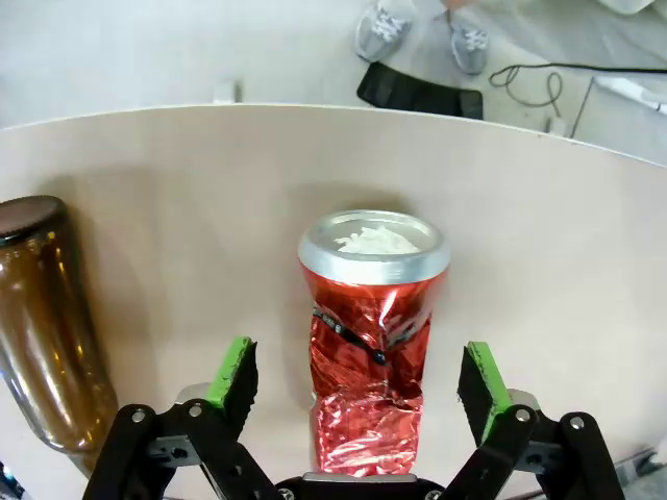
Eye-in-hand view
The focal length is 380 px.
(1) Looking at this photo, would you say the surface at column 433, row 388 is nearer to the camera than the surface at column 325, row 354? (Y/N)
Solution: N.
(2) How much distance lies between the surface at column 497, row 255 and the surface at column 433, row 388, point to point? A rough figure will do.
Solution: 3 inches.
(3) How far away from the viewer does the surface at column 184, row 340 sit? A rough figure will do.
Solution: 6 inches.
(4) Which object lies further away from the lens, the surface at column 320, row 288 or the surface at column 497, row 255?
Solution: The surface at column 497, row 255.
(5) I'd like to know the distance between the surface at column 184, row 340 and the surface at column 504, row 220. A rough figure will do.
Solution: 6 inches.
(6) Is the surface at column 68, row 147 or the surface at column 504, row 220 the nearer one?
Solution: The surface at column 68, row 147.
